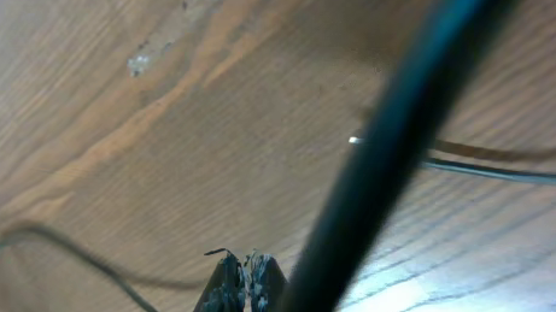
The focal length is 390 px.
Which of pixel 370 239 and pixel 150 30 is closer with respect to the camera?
pixel 370 239

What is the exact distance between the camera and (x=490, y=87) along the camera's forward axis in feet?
0.600

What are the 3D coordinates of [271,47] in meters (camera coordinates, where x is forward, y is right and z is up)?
(0.219, -0.004, 0.061)

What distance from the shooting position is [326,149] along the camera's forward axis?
21.2 cm

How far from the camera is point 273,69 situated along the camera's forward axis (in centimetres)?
21.9

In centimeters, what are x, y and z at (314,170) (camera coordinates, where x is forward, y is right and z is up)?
(21.5, 1.9, -0.8)

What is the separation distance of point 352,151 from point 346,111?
0.82 inches

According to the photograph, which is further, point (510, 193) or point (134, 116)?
point (134, 116)

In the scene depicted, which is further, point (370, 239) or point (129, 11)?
point (129, 11)

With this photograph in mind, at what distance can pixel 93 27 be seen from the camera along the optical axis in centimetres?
26.7

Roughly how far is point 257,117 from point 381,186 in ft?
0.253

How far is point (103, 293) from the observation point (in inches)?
11.07

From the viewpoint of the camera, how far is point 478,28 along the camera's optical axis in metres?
0.183

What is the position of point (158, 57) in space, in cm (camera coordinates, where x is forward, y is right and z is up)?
(24.8, -7.8, 6.4)

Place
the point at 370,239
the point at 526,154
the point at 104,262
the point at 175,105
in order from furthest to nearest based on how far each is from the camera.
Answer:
the point at 104,262 > the point at 175,105 > the point at 370,239 > the point at 526,154

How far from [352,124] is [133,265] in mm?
180

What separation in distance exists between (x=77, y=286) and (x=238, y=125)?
0.188 meters

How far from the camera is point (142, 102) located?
0.255 metres

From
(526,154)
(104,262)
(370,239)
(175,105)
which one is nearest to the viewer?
(526,154)

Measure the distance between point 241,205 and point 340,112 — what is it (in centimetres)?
7.9

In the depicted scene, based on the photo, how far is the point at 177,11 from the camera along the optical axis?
0.786 feet

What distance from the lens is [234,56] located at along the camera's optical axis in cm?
22.8

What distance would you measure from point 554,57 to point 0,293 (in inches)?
16.94
